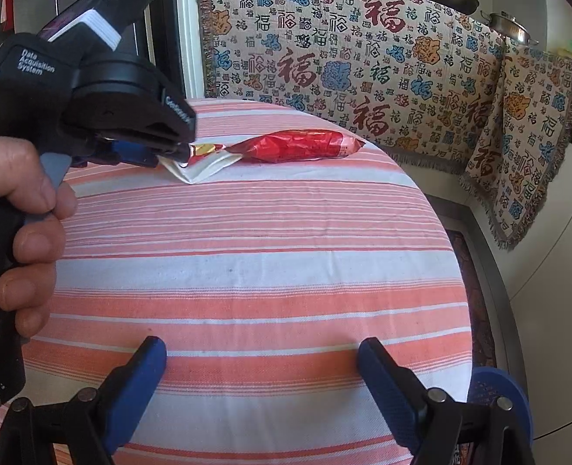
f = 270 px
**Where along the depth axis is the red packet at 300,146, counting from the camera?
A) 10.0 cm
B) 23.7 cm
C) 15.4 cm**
B

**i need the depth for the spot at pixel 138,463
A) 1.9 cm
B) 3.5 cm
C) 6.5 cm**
C

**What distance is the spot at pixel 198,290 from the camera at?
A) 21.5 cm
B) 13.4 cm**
B

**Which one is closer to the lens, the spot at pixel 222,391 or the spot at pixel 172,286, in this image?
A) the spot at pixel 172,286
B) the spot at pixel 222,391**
B

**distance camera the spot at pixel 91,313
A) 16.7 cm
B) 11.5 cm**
B

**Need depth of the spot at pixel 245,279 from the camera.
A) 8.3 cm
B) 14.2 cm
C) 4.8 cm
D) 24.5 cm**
B

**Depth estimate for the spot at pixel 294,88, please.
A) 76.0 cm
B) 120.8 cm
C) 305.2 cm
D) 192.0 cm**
A

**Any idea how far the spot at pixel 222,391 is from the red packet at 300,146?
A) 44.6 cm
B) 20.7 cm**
B

